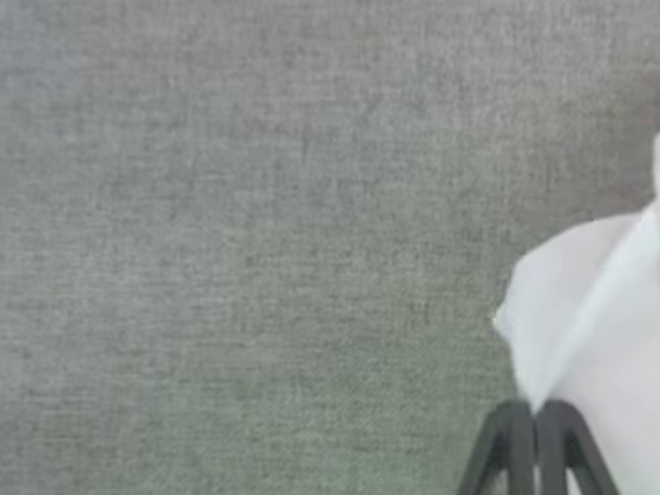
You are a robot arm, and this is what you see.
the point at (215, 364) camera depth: 15.2 cm.
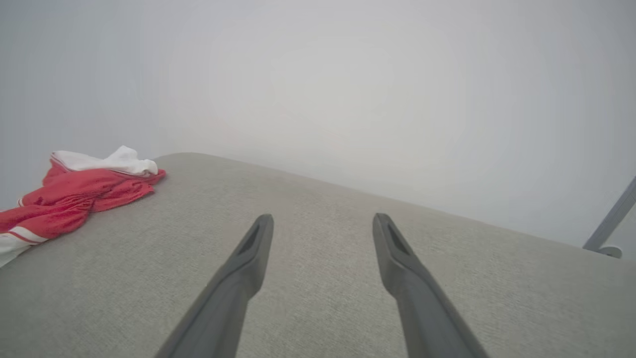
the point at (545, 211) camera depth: 48.0 cm.
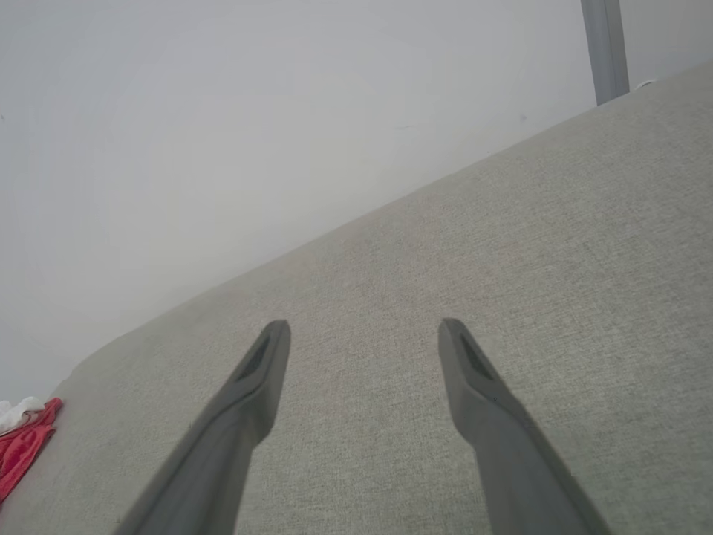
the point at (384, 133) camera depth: 54.5 cm.
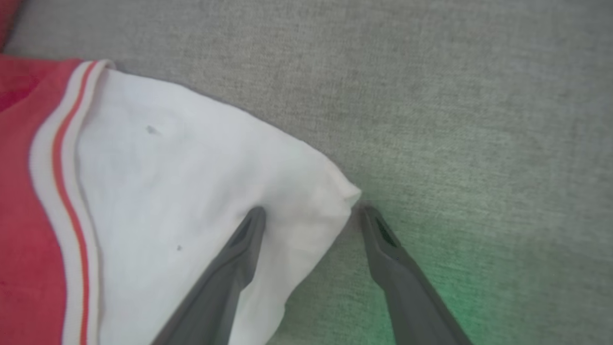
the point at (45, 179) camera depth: 10.2 cm.
